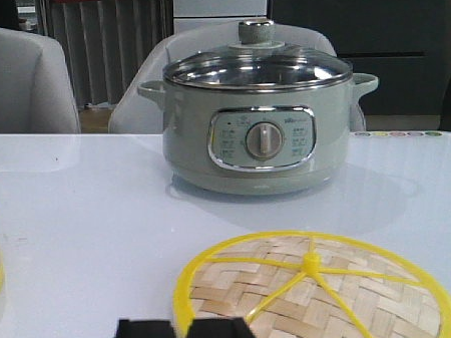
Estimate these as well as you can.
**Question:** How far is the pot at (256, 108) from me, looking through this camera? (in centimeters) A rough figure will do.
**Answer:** 54

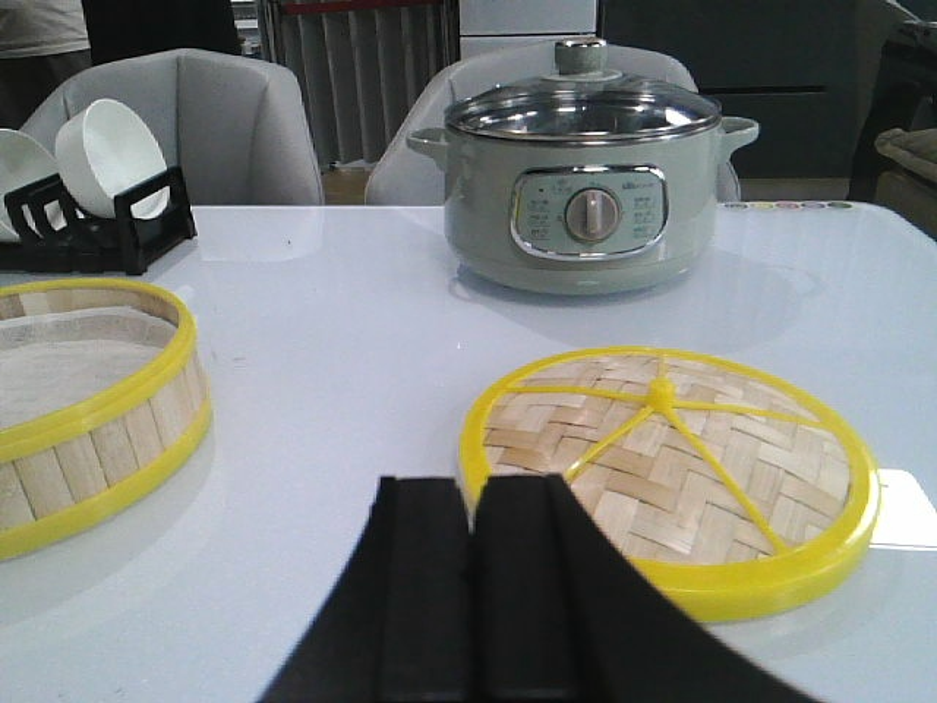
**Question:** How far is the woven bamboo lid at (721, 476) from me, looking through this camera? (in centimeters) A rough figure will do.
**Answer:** 35

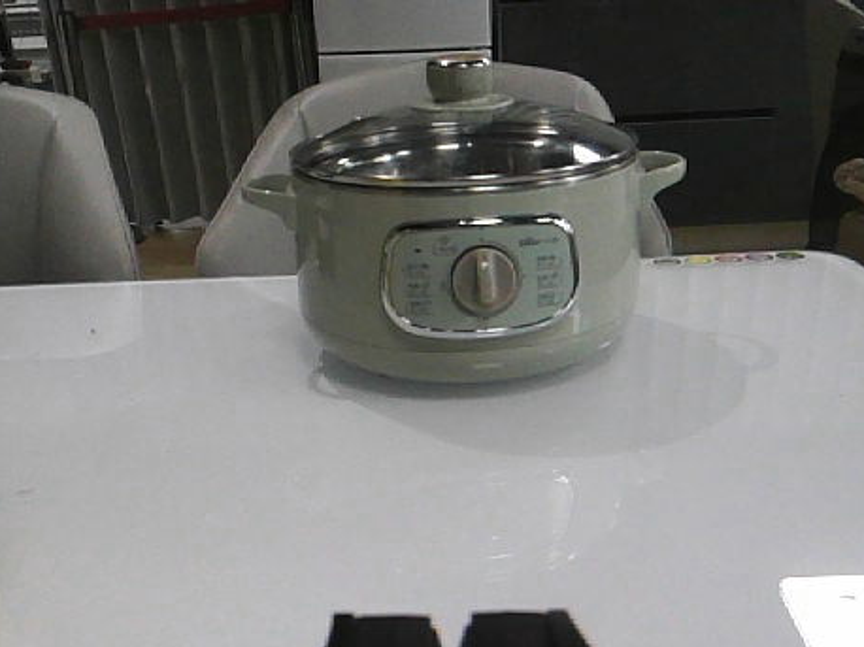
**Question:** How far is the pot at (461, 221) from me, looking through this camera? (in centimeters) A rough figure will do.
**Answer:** 55

